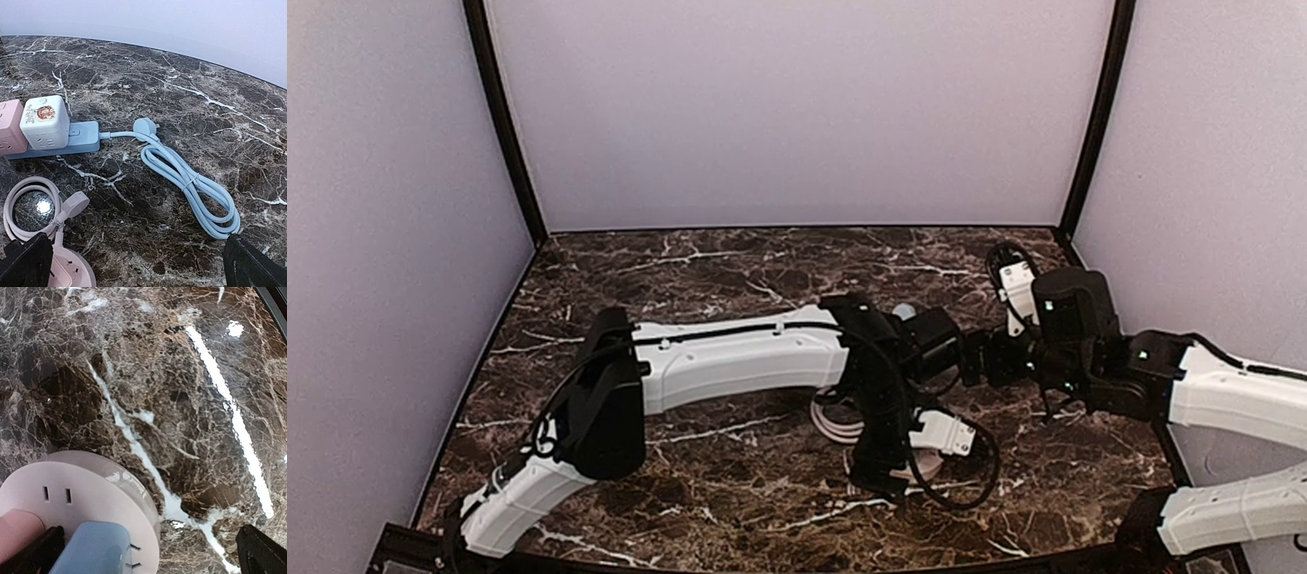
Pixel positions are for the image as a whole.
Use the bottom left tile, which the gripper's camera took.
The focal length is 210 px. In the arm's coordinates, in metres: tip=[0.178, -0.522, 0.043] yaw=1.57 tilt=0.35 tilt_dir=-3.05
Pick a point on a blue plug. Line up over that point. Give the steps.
Blue plug: at (96, 548)
Spot straight below the gripper: (153, 540)
Error right in the picture ≈ -0.022 m
Error up in the picture ≈ 0.009 m (measured parallel to the ground, though from here the point appears below the landing spot)
Picture right, in the arm's axes = (cos(yaw), sin(yaw)) = (cos(1.57), sin(1.57)) = (0.001, 1.000)
Picture up, in the arm's axes = (-sin(yaw), cos(yaw)) = (-1.000, 0.001)
Move = error right * picture right + error up * picture up = -0.022 * (0.001, 1.000) + 0.009 * (-1.000, 0.001) = (-0.009, -0.022) m
Goal = tip + move = (0.178, -0.522) + (-0.009, -0.022) = (0.169, -0.544) m
Distance to move = sqrt((-0.009)^2 + (-0.022)^2) = 0.024 m
Already lined up (within 0.02 m)? 0.024 >= 0.02, so no
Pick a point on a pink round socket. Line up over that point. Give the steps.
Pink round socket: at (80, 496)
Spot straight below the gripper: (153, 540)
Error right in the picture ≈ -0.034 m
Error up in the picture ≈ 0.023 m
Picture right, in the arm's axes = (cos(yaw), sin(yaw)) = (cos(1.57), sin(1.57)) = (0.001, 1.000)
Picture up, in the arm's axes = (-sin(yaw), cos(yaw)) = (-1.000, 0.001)
Move = error right * picture right + error up * picture up = -0.034 * (0.001, 1.000) + 0.023 * (-1.000, 0.001) = (-0.023, -0.034) m
Goal = tip + move = (0.178, -0.522) + (-0.023, -0.034) = (0.155, -0.556) m
Distance to move = sqrt((-0.023)^2 + (-0.034)^2) = 0.041 m
Already lined up (within 0.02 m)? 0.041 >= 0.02, so no
